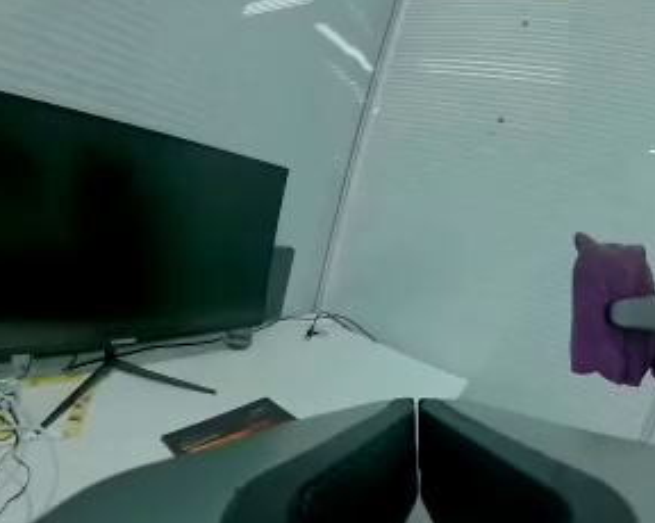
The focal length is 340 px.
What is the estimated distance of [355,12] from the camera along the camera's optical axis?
1018mm

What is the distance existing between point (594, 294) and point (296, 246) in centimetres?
98.8

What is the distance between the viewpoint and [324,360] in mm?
953

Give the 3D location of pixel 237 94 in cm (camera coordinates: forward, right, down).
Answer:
(82.7, -24.1, -41.4)

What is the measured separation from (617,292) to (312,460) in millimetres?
280

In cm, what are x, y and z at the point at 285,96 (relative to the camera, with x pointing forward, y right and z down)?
(93.9, -13.5, -46.7)

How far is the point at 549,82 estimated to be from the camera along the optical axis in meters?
0.812

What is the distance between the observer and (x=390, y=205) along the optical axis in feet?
3.821

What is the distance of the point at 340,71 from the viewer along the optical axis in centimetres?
106.3

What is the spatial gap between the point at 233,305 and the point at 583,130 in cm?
103.8

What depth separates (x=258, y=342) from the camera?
3.209ft

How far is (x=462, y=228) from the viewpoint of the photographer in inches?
39.40

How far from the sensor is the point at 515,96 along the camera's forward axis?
34.70 inches

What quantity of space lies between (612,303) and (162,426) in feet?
2.202

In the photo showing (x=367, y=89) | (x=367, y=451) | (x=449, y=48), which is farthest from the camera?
(x=367, y=89)

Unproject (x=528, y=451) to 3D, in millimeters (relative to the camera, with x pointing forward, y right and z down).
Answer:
(64, 43, 45)

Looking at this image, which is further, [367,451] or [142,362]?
[142,362]

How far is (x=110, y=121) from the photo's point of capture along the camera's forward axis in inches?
19.42

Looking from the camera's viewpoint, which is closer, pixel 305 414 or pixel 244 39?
pixel 305 414

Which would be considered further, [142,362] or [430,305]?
[430,305]

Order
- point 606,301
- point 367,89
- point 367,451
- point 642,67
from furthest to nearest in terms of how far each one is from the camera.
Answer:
point 367,89, point 642,67, point 606,301, point 367,451

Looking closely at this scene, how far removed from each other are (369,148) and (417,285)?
20.95 inches

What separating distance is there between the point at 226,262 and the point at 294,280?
49.1 cm
